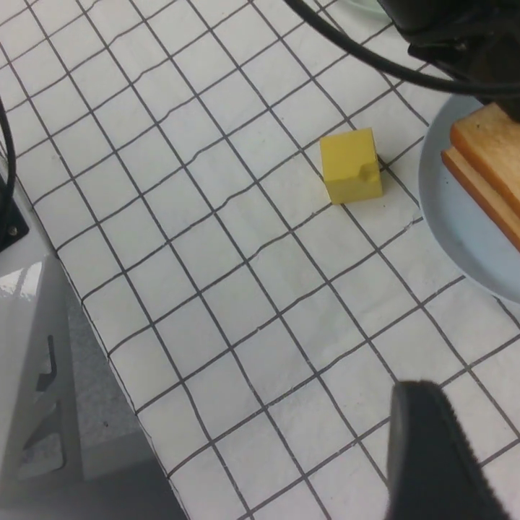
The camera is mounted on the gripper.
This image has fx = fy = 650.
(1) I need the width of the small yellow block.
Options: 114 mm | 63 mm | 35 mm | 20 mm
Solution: 35 mm
